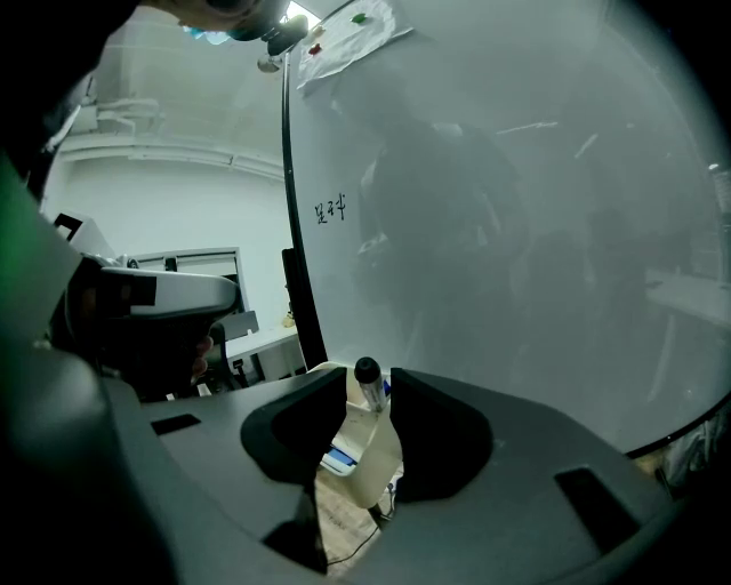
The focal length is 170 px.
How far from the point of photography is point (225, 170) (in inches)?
66.15

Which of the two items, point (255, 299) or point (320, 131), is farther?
point (255, 299)

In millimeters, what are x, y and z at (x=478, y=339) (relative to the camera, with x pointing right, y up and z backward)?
(91, -42, -122)

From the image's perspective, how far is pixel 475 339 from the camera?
12.3 cm

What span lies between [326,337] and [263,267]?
89.38 inches

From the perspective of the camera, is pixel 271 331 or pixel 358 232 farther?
pixel 271 331

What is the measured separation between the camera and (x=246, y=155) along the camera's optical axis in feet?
5.31

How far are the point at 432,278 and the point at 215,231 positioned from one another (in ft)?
8.17

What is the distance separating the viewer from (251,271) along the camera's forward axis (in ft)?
6.42

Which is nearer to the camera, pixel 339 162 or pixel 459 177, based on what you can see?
pixel 459 177

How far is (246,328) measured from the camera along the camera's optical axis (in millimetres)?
1687

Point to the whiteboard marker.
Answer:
[369,392]

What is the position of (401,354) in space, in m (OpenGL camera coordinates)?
(0.036, -0.067, -0.164)

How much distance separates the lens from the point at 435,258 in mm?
133

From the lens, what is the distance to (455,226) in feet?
0.39

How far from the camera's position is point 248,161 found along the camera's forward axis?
1720 millimetres

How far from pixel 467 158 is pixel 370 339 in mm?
190

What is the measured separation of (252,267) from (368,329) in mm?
2315
